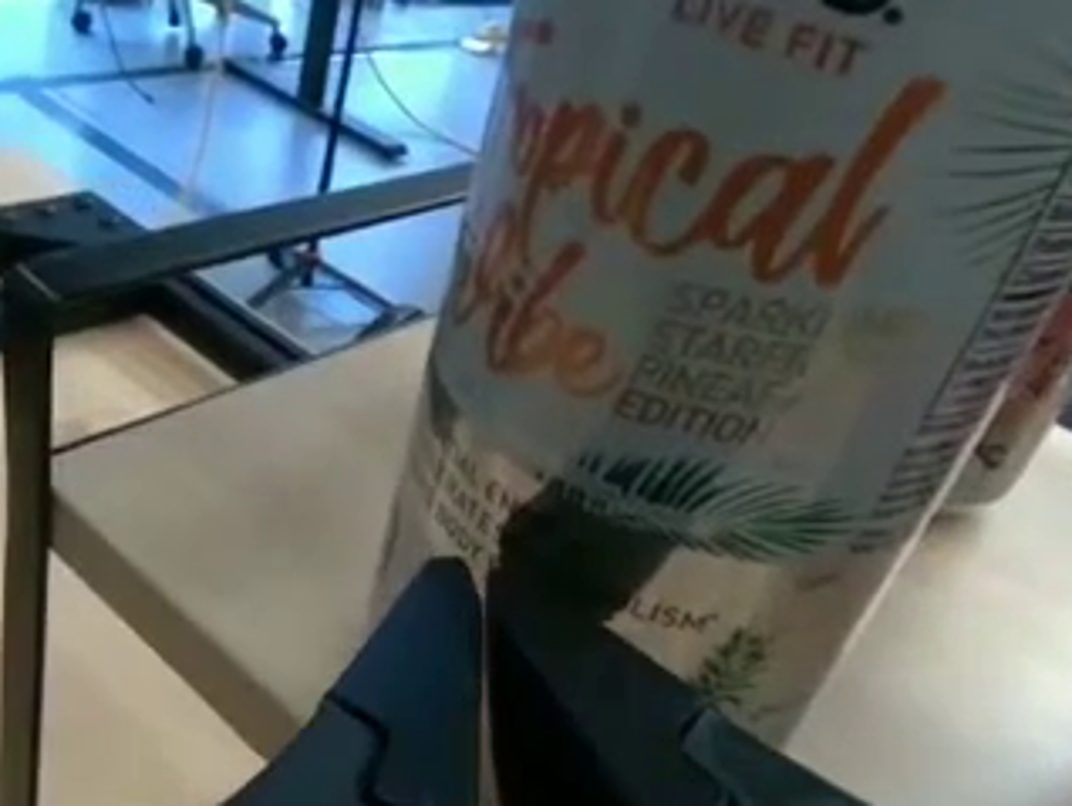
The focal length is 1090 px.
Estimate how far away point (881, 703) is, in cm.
15.8
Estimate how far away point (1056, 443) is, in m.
0.238
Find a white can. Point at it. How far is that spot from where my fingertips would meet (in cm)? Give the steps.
Where the fingertips would meet: at (508, 603), depth: about 10.9 cm
White can: at (871, 11), depth: about 8.2 cm
Ahead = object depth - fingertip depth = 8.2 - 10.9 = -2.7 cm
Right of the fingertips: about 2.5 cm
Down from the fingertips: about -4.9 cm
Total distance = sqrt(ahead^2 + right^2 + down^2) = sqrt((-2.7)^2 + 2.5^2 + (-4.9)^2) = 6.1 cm
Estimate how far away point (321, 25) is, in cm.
310.0
